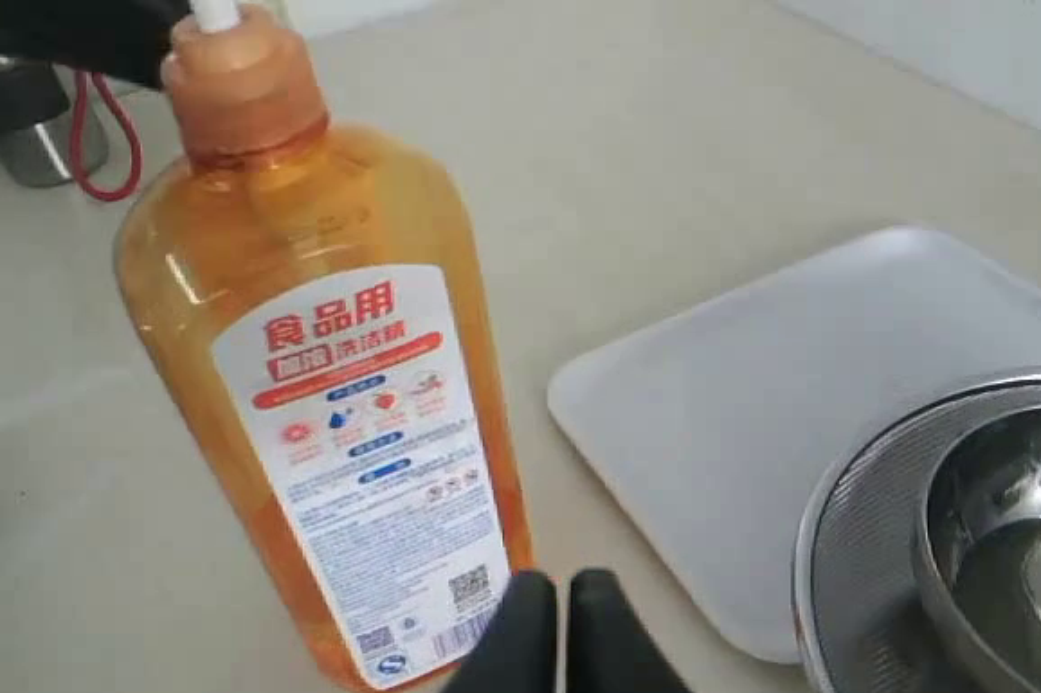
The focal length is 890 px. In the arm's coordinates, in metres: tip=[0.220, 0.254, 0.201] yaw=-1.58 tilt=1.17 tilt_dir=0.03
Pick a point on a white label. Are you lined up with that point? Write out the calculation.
White label: pixel (370, 452)
Going straight down, the gripper lands: below the image
Error right in the image ≈ -0.065 m
Error up in the image ≈ 0.112 m
Image right, in the arm's axes = (cos(yaw), sin(yaw)) = (cos(-1.58), sin(-1.58)) = (-0.009, -1.000)
Image up, in the arm's axes = (-sin(yaw), cos(yaw)) = (1.000, -0.009)
Move = error right × image right + error up × image up = -0.065 × (-0.009, -1.000) + 0.112 × (1.000, -0.009) = (0.113, 0.064) m
Goal = tip + move = (0.220, 0.254) + (0.113, 0.064) = (0.333, 0.318) m
Distance to move = √(0.113² + 0.064²) = 0.130 m
Lined up (within 0.02 m)? 0.130 ≥ 0.02, so no
